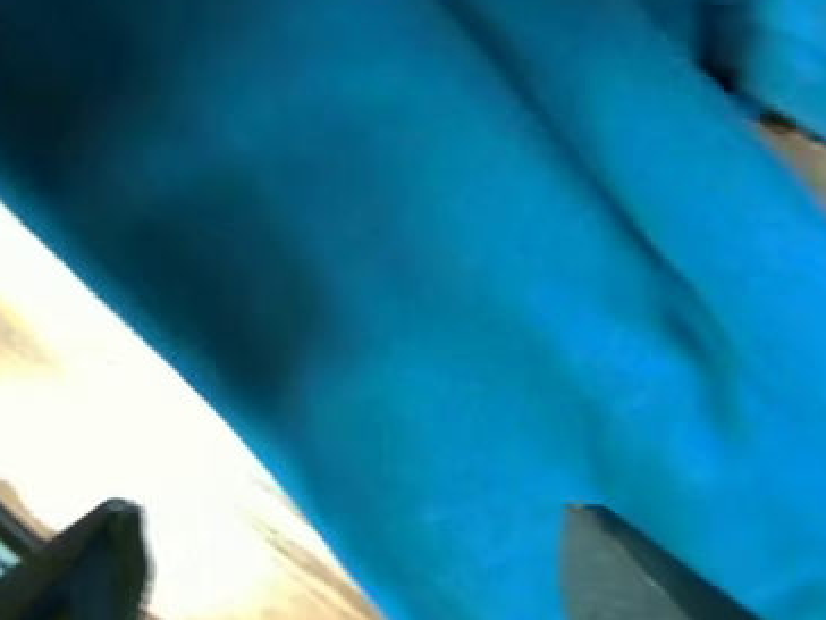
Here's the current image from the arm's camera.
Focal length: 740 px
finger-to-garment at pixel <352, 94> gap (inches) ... 7.4
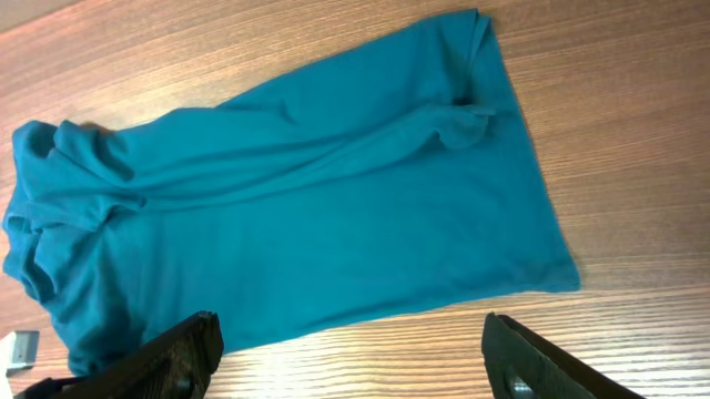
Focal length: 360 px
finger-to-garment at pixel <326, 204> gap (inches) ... 13.2
